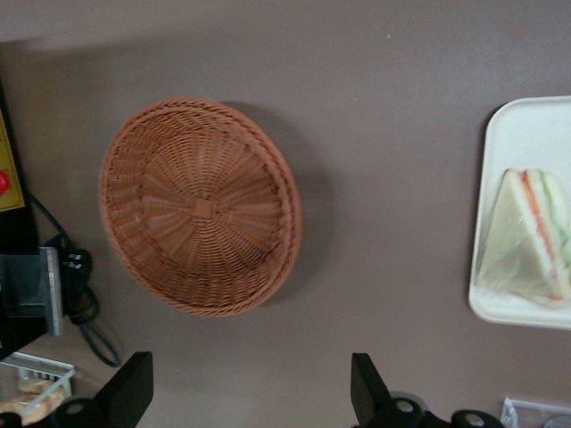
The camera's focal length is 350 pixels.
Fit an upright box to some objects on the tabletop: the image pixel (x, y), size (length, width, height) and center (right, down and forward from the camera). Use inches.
1. brown wicker basket: [198, 203], [11.0, 11.0, 2.3], [-4.5, -0.2, 18.7] in

